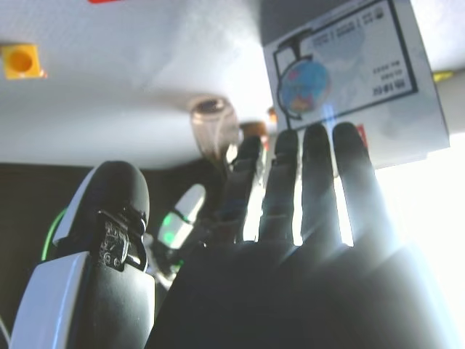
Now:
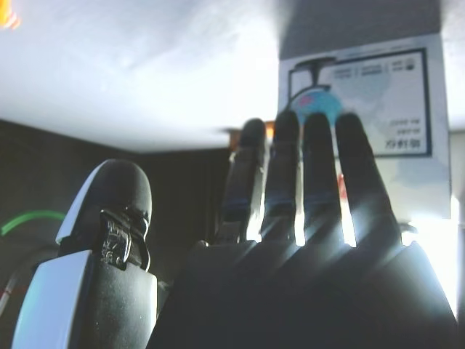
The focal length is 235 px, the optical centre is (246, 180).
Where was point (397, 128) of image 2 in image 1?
[380, 74]
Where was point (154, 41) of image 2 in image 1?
[153, 58]
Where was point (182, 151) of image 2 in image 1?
[203, 159]
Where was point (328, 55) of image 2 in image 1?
[304, 28]
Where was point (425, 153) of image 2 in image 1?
[411, 90]
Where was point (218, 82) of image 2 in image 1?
[216, 81]
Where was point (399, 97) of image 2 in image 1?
[376, 46]
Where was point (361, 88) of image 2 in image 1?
[340, 48]
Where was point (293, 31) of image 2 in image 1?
[266, 15]
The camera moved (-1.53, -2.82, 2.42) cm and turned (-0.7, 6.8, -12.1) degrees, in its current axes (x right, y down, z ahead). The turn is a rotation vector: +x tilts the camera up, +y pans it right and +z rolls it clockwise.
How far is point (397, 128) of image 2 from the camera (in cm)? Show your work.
Same point in image 1: (380, 74)
Lens distortion: small
With the camera's turn undone = (380, 74) rotated by (0.7, -6.8, 12.1) degrees = (364, 103)
Shift in x = 364 - 397 = -33 px
Pixels from centre = 364 - 246 = 118 px
Depth = (focal length * move right - pixels from centre * move ahead) / shift = (235 * (-1.53) - 118 * 2.42) / (-33) = (-359.55 - 285.56) / (-33) = -645.11 / (-33) = 19.5 cm
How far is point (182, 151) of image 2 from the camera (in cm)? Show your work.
Same point in image 1: (203, 159)
Lens distortion: small
With the camera's turn undone = (203, 159) rotated by (0.7, -6.8, 12.1) degrees = (179, 144)
Shift in y = 144 - 151 = -7 px, too small to triangulate
Estimated depth ~ 78.4 cm
